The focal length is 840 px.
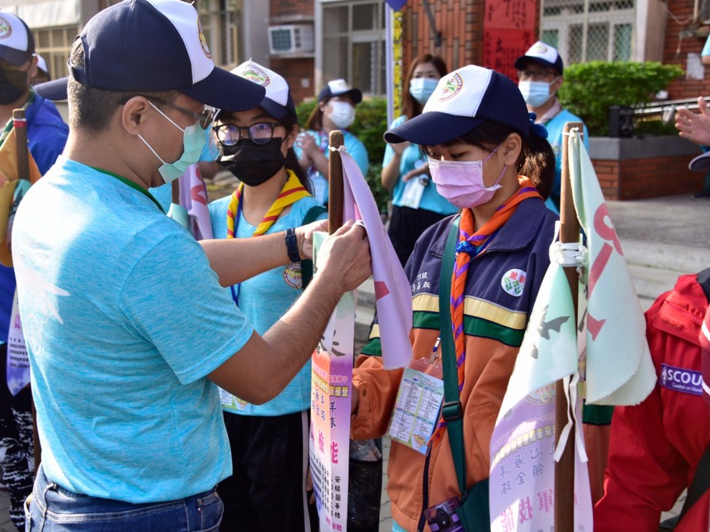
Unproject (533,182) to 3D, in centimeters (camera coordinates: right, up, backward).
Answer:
(59, 28, -278)

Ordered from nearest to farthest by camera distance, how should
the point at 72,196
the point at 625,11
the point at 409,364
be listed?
the point at 72,196
the point at 409,364
the point at 625,11

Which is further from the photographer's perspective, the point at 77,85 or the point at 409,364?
the point at 409,364

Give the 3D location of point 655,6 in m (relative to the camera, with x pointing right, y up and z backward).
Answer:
(4.93, 4.26, -13.71)

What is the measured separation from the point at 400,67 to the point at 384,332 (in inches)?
253

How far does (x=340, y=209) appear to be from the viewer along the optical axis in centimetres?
244

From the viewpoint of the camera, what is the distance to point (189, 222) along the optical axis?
3.78m

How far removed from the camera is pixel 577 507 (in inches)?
80.2

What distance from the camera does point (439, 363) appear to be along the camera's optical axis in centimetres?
247

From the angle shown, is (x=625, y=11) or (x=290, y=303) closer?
(x=290, y=303)

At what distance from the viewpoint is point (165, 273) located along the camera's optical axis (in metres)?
1.82

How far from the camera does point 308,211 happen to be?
329 cm

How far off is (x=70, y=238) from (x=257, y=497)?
1643 millimetres

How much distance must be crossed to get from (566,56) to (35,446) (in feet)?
44.3

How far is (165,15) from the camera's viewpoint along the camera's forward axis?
1.97 metres

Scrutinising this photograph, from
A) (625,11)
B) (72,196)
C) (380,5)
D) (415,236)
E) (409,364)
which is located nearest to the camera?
(72,196)

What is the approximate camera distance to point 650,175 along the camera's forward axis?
988 cm

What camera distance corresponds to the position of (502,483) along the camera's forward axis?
2.15 m

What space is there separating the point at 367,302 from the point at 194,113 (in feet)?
18.0

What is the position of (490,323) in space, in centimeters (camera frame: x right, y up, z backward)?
(39, -16, -237)

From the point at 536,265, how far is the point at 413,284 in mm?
450

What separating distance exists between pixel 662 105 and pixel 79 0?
15.1 meters

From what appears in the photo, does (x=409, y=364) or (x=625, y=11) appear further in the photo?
(x=625, y=11)
